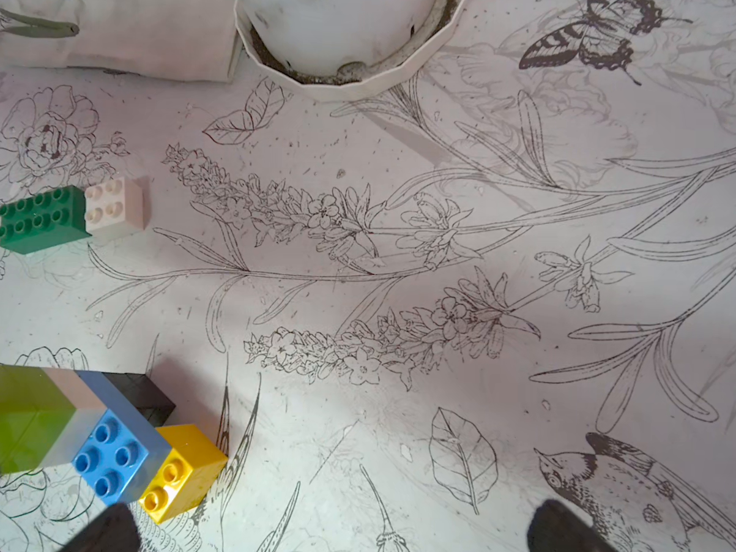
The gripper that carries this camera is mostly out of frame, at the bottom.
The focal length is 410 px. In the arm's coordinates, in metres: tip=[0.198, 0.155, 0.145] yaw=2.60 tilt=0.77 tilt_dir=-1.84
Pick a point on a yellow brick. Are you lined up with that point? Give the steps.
Yellow brick: pixel (189, 472)
Going straight down, the gripper lands at: (399, 463)
Gap right in the picture ≈ -0.103 m
Gap up in the picture ≈ -0.004 m
Picture right, in the arm's axes = (cos(yaw), sin(yaw)) = (cos(2.60), sin(2.60)) = (-0.857, 0.516)
Picture up, in the arm's axes = (-sin(yaw), cos(yaw)) = (-0.516, -0.857)
Move = gap right × picture right + gap up × picture up = -0.103 × (-0.857, 0.516) + (-0.004) × (-0.516, -0.857) = (0.090, -0.050) m
Goal = tip + move = (0.198, 0.155) + (0.090, -0.050) = (0.288, 0.105) m
Length of the move = √(0.090² + (-0.050)²) = 0.103 m
Lined up (within 0.02 m)? 0.103 ≥ 0.02, so no
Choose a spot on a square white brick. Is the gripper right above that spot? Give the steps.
Square white brick: pixel (115, 209)
Going straight down, the gripper lands at: (399, 463)
Gap right in the picture ≈ -0.182 m
Gap up in the picture ≈ 0.147 m
Picture right, in the arm's axes = (cos(yaw), sin(yaw)) = (cos(2.60), sin(2.60)) = (-0.857, 0.516)
Picture up, in the arm's axes = (-sin(yaw), cos(yaw)) = (-0.516, -0.857)
Move = gap right × picture right + gap up × picture up = -0.182 × (-0.857, 0.516) + 0.147 × (-0.516, -0.857) = (0.080, -0.220) m
Goal = tip + move = (0.198, 0.155) + (0.080, -0.220) = (0.278, -0.065) m
Length of the move = √(0.080² + (-0.220)²) = 0.234 m
Lined up (within 0.02 m)? 0.234 ≥ 0.02, so no
